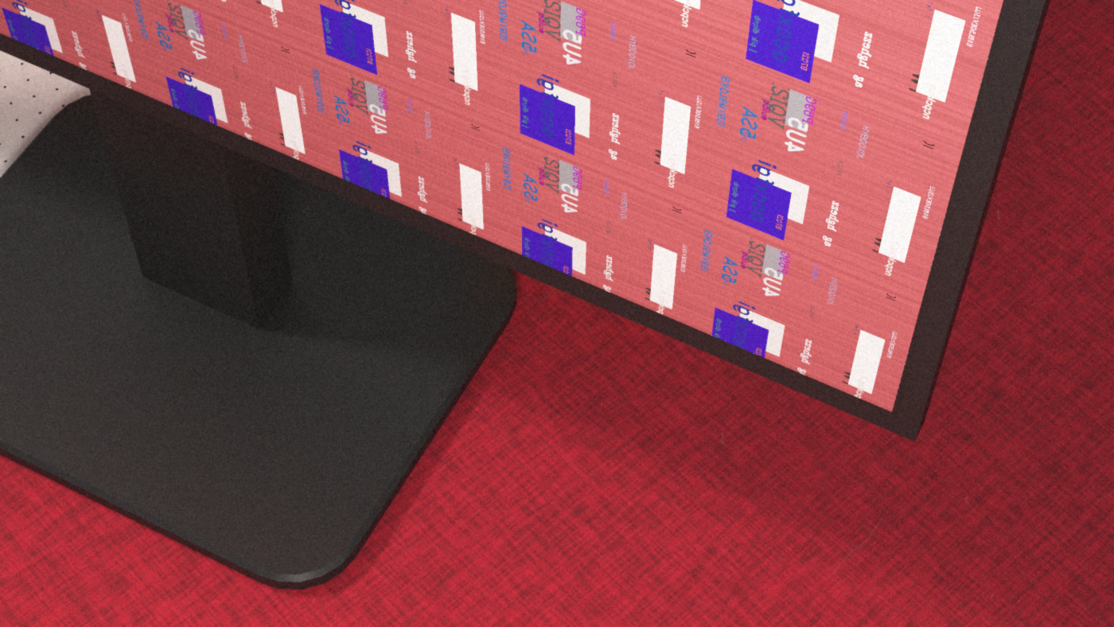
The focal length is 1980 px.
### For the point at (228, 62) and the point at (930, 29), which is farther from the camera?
The point at (228, 62)

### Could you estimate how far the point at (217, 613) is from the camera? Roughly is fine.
Roughly 719 millimetres

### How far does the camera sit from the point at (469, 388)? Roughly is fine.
Roughly 775 millimetres

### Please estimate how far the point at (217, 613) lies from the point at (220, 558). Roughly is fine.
Roughly 20 millimetres

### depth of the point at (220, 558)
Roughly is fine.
Roughly 725 millimetres

